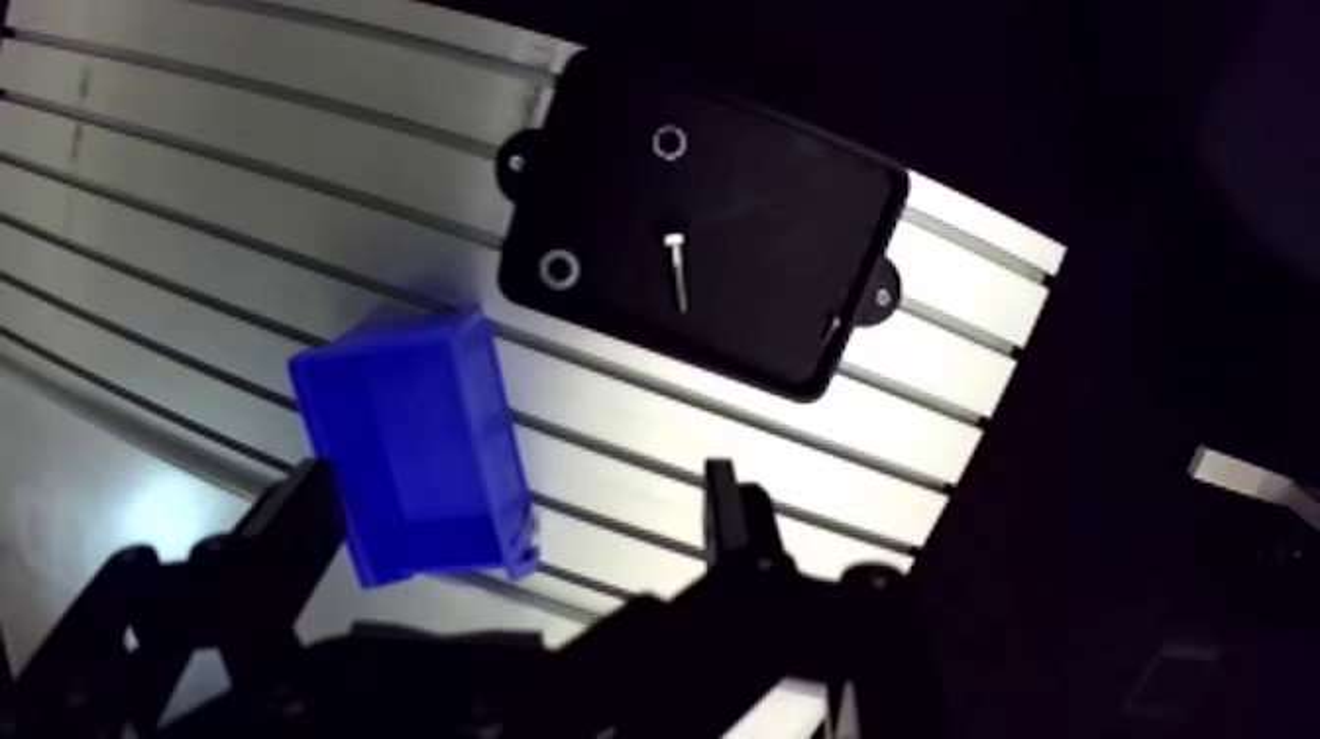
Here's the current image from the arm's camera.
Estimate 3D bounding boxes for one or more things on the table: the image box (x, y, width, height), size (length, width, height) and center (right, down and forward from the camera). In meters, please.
black plastic tray: [497, 53, 411, 346]; [0.228, 0.150, 0.016]; [0.022, -0.079, 0.414] m

